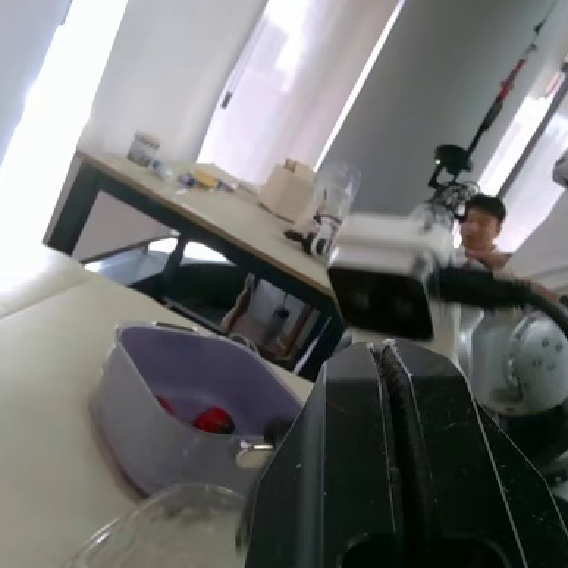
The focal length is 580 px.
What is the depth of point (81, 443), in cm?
41.1
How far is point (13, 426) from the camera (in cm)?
39.3
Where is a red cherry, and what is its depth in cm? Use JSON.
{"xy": [215, 420], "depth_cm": 47.5}
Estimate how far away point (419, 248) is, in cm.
21.0
